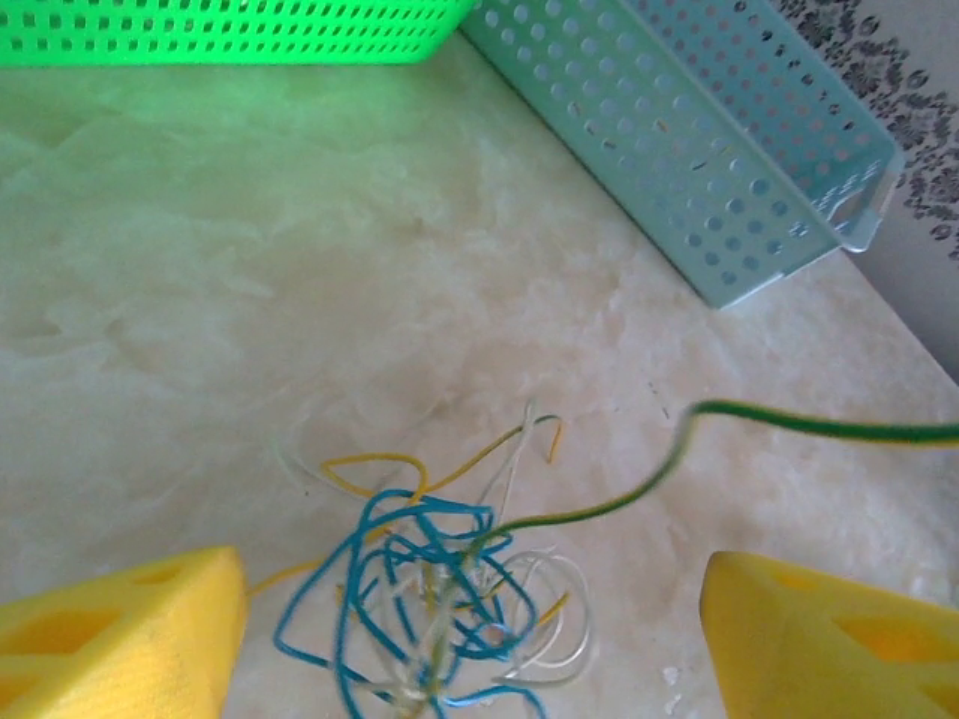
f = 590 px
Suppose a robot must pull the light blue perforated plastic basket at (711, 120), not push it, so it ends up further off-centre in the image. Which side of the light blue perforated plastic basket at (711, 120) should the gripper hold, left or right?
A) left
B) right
B
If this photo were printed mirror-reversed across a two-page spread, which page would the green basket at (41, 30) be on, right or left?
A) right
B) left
A
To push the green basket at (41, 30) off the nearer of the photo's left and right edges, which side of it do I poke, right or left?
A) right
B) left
A
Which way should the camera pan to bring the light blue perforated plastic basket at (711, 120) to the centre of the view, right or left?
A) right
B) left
A
